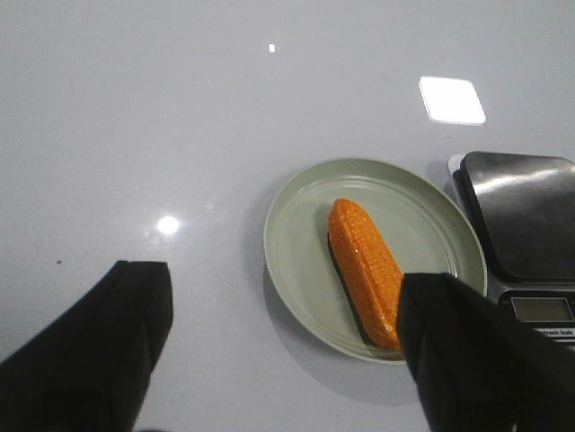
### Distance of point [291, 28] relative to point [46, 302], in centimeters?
I'd say 42.9 cm.

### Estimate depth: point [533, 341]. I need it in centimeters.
Depth: 7.7 cm.

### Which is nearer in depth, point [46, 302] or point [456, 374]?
The nearer one is point [456, 374].

